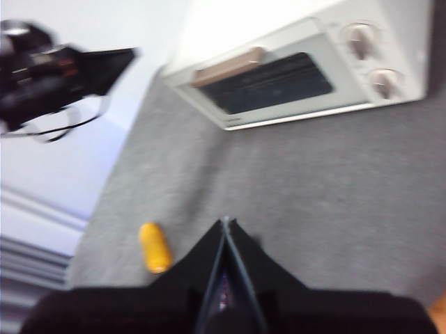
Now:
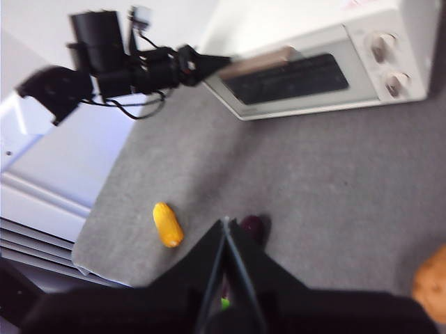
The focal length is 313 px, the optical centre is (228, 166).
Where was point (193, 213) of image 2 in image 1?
[181, 234]
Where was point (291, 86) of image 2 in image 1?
[274, 93]
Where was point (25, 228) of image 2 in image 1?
[26, 248]
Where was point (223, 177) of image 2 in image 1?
[211, 193]
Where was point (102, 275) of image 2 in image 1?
hidden
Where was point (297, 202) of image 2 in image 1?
[288, 221]
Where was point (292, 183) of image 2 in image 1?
[282, 200]
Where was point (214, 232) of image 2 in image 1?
on the gripper
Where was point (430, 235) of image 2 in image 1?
[437, 262]
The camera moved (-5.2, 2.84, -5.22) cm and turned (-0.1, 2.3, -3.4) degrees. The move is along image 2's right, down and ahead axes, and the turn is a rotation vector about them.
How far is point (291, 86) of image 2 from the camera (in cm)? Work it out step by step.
In image 1: (274, 93)
Lens distortion: small
Without the rotation = (274, 93) rotated by (0.1, -2.3, 3.4) degrees = (265, 95)
Disparity in x = 265 - 291 = -26 px
Pixels from centre = 265 - 228 = 37 px
Depth = (focal length · move right - pixels from centre · move ahead) / disparity = (313 · (-5.2) - 37 · (-5.22)) / (-26) = (-1627.6 - (-193.14)) / (-26) = -1434.46 / (-26) = 55.2 cm
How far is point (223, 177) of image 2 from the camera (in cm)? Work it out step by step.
In image 1: (211, 193)
Lens distortion: small
Without the rotation = (211, 193) rotated by (0.1, -2.3, 3.4) degrees = (197, 191)
Disparity in x = 197 - 223 = -26 px
Pixels from centre = 197 - 228 = -31 px
Depth = (focal length · move right - pixels from centre · move ahead) / disparity = (313 · (-5.2) - (-31) · (-5.22)) / (-26) = (-1627.6 - 161.82) / (-26) = -1789.42 / (-26) = 68.8 cm
